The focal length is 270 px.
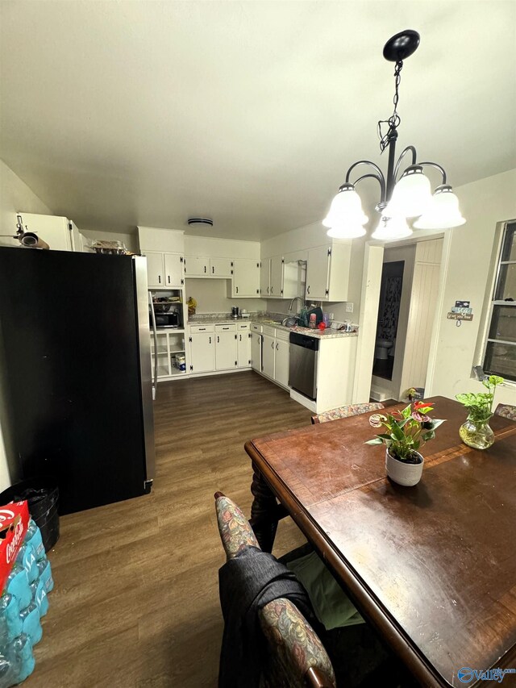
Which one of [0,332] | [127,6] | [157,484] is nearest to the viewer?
[127,6]

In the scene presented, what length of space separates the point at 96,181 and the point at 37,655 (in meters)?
3.16

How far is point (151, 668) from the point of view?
1.11 m

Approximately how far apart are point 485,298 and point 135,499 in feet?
10.7

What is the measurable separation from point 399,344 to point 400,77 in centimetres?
326

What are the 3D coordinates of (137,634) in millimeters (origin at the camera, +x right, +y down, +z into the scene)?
(-546, 1314, 1218)

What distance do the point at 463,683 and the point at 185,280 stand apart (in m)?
5.29

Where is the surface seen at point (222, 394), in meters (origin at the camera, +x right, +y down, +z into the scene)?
(-0.55, 0.76, 4.09)

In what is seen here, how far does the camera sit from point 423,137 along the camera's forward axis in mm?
1690

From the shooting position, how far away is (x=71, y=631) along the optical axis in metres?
1.22

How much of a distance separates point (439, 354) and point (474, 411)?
1.61 meters

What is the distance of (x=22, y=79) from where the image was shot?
1294 mm

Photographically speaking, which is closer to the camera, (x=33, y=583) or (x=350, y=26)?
(x=350, y=26)

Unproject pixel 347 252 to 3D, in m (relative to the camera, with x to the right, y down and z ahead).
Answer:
(1.19, -1.23, 3.59)

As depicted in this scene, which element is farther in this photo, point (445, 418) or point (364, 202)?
point (364, 202)

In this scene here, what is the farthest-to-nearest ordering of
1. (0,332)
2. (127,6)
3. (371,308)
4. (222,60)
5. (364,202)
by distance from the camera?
(371,308) > (364,202) > (0,332) > (222,60) > (127,6)

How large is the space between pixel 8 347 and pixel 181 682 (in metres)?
1.87

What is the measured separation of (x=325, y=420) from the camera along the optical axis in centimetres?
165

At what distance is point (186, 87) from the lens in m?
1.33

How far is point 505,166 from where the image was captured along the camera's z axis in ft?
6.67

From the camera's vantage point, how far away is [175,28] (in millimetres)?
1033

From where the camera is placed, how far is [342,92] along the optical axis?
1334mm
